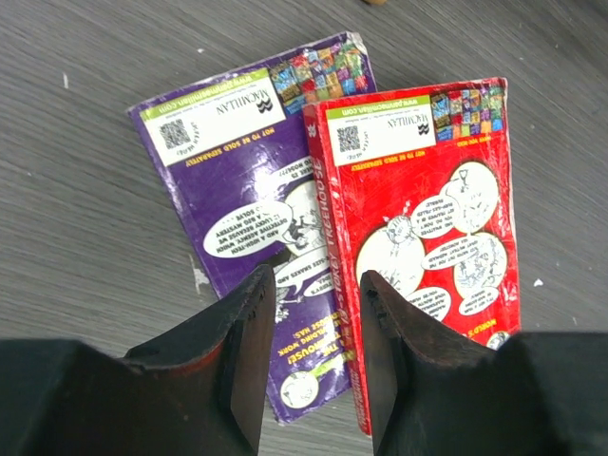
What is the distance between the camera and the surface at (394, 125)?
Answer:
22.0 centimeters
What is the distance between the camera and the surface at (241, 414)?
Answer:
8.7 centimeters
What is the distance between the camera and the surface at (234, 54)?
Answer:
23.6 centimeters
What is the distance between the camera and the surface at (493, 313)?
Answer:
27.3 centimeters
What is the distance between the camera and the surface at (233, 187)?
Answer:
21.8 centimeters
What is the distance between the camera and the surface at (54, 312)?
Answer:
21.5 centimeters
